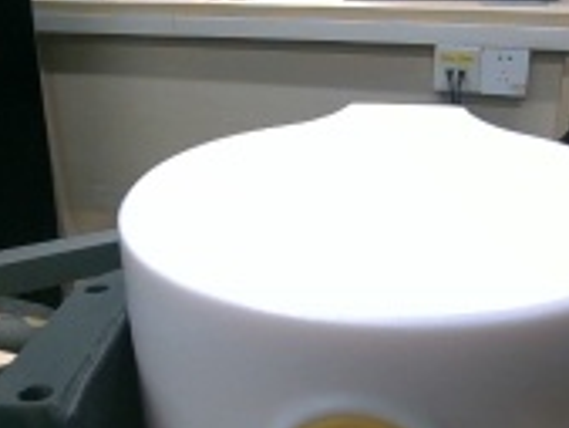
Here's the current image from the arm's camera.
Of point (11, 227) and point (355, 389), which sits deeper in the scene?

point (11, 227)

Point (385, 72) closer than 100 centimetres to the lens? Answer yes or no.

No.

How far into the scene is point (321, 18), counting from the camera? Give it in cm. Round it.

148

